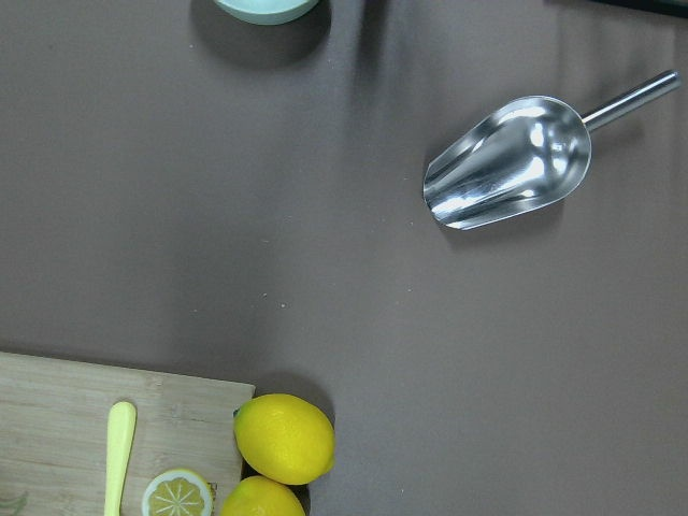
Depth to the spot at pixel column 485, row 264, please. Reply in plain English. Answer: The spot at pixel column 485, row 264 sits about 18.4 inches away.
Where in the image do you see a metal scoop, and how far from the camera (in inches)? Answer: column 511, row 161, 17.7 inches
